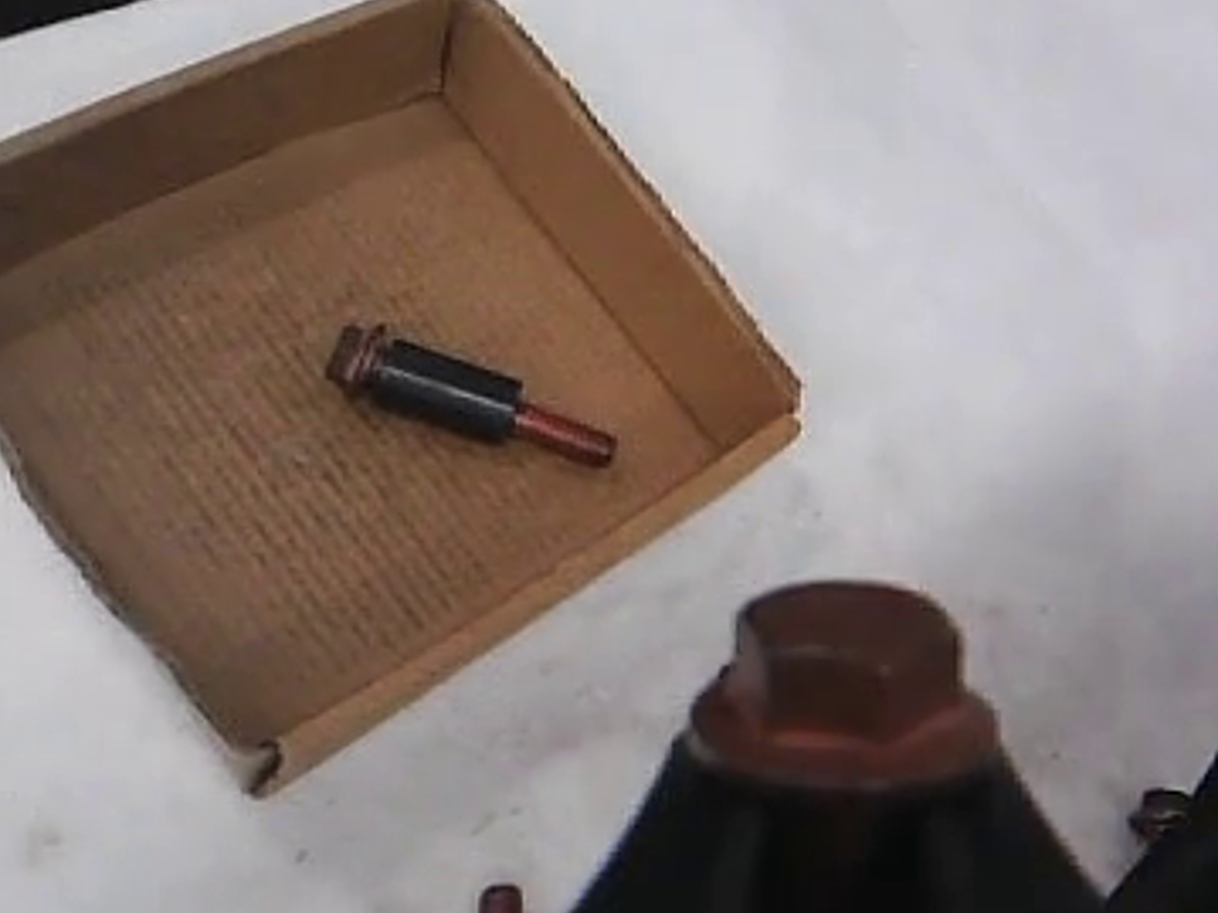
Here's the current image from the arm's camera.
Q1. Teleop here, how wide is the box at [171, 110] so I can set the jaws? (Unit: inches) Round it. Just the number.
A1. 7

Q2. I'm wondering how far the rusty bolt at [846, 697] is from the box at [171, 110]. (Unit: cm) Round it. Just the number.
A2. 35

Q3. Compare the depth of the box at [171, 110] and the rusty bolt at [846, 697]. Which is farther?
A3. box

